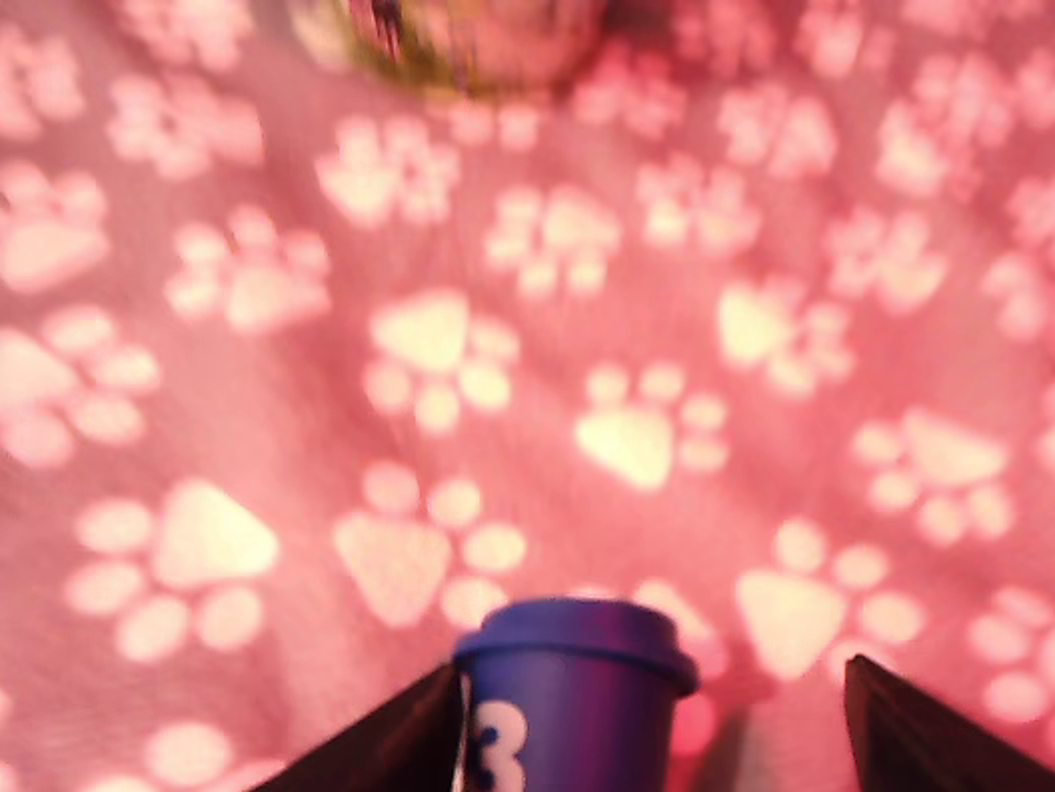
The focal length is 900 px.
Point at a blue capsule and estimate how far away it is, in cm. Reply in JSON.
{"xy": [570, 783], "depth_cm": 10.6}
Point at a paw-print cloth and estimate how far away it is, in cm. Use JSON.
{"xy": [628, 401], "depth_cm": 17.5}
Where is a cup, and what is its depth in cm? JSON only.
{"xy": [470, 41], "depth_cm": 21.0}
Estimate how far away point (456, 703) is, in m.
0.124
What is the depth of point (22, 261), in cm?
16.8
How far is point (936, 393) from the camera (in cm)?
18.9
